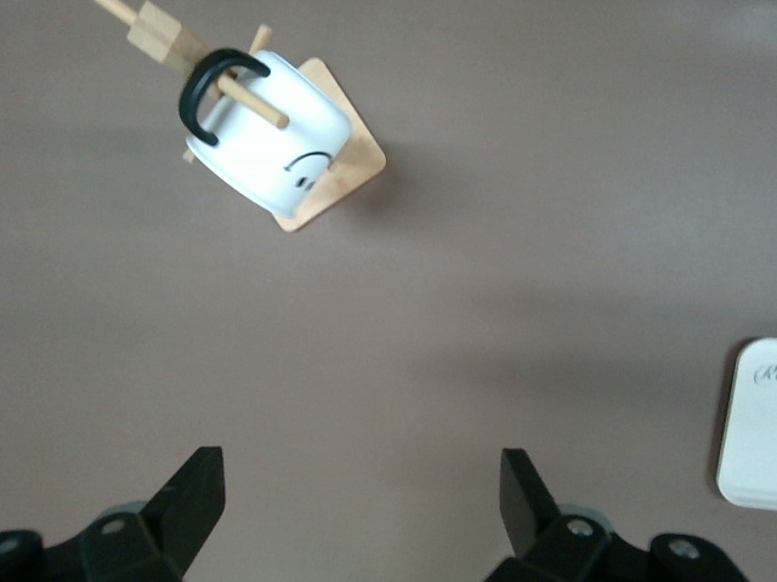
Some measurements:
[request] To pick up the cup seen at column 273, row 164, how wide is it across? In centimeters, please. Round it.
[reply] Something like 10 centimeters.
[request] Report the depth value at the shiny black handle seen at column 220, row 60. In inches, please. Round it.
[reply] Estimated at 11 inches.
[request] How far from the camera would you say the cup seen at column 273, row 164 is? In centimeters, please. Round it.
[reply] That's 32 centimeters.
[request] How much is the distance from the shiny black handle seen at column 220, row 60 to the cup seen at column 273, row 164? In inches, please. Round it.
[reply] They're about 3 inches apart.
